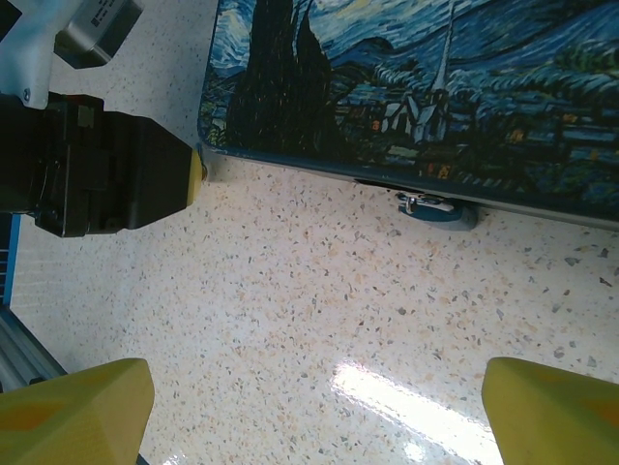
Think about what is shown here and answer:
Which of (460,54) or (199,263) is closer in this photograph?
(460,54)

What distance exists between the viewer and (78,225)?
173mm

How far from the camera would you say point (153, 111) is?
0.318 metres

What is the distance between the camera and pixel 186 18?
0.295 m

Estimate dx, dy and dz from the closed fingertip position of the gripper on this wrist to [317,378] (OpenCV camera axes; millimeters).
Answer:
(2, 42, 111)

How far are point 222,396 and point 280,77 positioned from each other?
206 mm

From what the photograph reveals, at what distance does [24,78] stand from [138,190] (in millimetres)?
67

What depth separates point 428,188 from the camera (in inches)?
3.80

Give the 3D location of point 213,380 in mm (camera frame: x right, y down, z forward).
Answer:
(-66, 98, 256)

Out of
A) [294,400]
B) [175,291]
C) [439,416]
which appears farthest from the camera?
[175,291]

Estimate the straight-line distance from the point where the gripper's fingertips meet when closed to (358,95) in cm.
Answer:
7.8

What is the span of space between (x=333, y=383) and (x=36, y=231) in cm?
46.7

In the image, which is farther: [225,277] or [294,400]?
[225,277]

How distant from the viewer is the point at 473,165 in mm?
89

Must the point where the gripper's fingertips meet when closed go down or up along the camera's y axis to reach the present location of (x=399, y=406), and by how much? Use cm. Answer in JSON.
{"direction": "down", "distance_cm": 4.4}

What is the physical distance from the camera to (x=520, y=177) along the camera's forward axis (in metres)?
0.083

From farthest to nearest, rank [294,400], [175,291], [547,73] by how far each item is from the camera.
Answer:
[175,291] > [294,400] > [547,73]

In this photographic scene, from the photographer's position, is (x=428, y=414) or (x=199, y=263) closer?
(x=428, y=414)

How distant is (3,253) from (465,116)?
682 millimetres

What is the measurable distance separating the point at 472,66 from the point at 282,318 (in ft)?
0.548

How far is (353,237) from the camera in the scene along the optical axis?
7.66 inches

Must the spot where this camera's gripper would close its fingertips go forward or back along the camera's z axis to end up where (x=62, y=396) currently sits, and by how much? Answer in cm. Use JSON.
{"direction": "back", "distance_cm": 2.1}

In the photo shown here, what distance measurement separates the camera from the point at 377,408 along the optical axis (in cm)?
18.2

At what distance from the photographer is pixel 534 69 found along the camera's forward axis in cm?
8.2

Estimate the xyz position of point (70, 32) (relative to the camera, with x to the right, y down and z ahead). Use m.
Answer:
(-0.114, -0.097, 0.178)

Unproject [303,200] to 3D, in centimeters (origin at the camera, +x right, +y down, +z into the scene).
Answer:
(-0.4, -2.1, 21.5)

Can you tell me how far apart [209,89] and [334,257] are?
101mm
